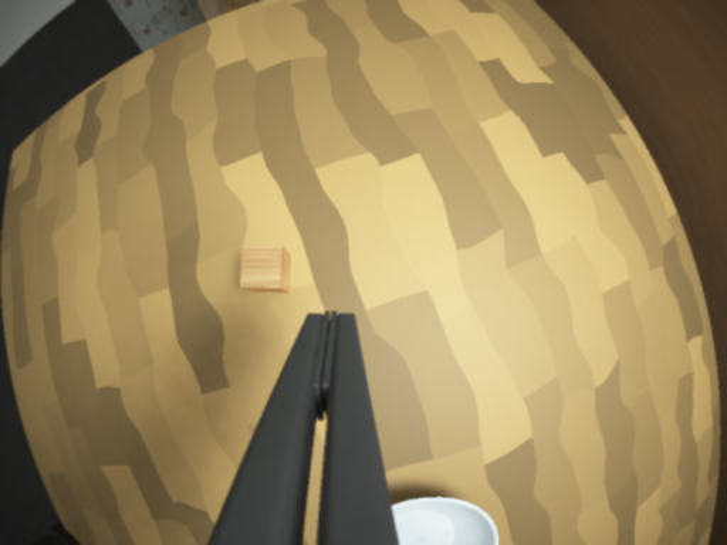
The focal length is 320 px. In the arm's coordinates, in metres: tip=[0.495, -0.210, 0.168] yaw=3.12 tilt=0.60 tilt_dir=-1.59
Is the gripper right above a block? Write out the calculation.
Block: pixel (266, 268)
Going straight down, the gripper lands at: (348, 328)
Offset right in the picture ≈ -0.058 m
Offset up in the picture ≈ 0.042 m
Picture right, in the arm's axes = (cos(yaw), sin(yaw)) = (cos(3.12), sin(3.12)) = (-1.000, 0.022)
Picture up, in the arm's axes = (-sin(yaw), cos(yaw)) = (-0.022, -1.000)
Move = offset right × picture right + offset up × picture up = -0.058 × (-1.000, 0.022) + 0.042 × (-0.022, -1.000) = (0.057, -0.043) m
Goal = tip + move = (0.495, -0.210) + (0.057, -0.043) = (0.552, -0.253) m
Length of the move = √(0.057² + (-0.043)²) = 0.071 m
Lined up (within 0.02 m)? 0.071 ≥ 0.02, so no
